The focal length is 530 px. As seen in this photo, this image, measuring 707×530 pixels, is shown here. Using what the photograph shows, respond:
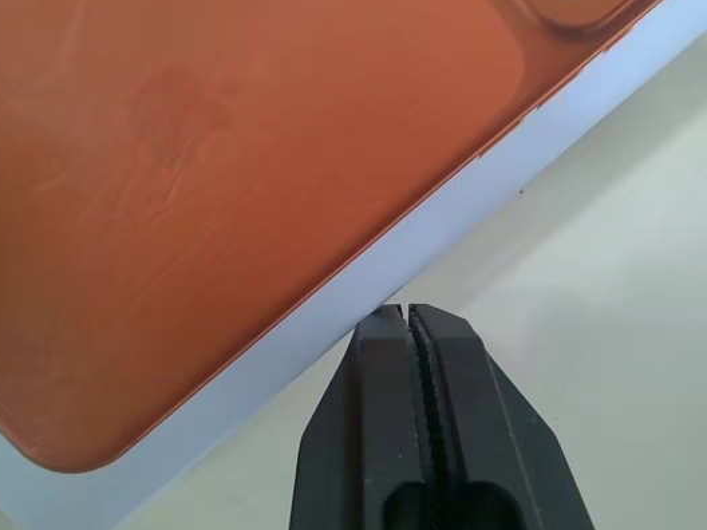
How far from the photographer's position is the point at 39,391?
3.62 inches

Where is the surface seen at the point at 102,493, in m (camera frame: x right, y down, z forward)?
(-0.044, 0.040, 0.091)

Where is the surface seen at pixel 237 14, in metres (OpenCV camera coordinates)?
(-0.021, -0.045, 0.097)

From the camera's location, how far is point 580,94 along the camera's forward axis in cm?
9.7

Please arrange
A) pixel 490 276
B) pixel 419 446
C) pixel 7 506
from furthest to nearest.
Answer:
pixel 490 276 > pixel 7 506 > pixel 419 446

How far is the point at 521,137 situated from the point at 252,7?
0.178ft

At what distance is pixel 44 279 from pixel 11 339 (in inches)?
0.47

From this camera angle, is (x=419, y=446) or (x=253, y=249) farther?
(x=253, y=249)

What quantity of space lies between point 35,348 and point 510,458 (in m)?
0.082

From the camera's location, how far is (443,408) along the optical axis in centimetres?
6.7

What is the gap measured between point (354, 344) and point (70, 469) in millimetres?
55

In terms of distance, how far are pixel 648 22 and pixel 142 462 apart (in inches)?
4.79

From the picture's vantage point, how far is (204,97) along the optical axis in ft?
0.318

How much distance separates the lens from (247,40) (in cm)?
9.7

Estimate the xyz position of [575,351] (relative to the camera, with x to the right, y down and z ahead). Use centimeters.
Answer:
(5.5, 2.1, 12.9)

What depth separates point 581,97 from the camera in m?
0.097

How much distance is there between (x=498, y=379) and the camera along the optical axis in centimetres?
7.3

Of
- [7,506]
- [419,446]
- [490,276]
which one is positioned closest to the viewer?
[419,446]

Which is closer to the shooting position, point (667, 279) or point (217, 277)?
point (217, 277)

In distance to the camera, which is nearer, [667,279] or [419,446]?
[419,446]

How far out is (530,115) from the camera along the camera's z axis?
9.6 cm

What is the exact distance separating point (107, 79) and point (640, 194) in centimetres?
12.4

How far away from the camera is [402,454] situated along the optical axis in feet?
0.199
